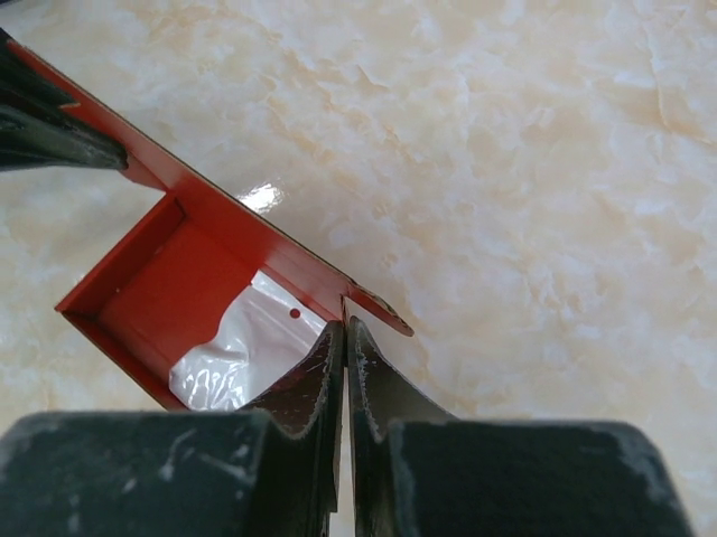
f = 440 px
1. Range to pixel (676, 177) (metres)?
0.251 m
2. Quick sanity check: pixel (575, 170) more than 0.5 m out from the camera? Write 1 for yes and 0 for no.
0
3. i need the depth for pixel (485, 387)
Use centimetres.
22.7 cm
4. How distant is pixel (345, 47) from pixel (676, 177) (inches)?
8.4 in
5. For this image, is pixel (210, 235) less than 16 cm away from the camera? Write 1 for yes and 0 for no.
0
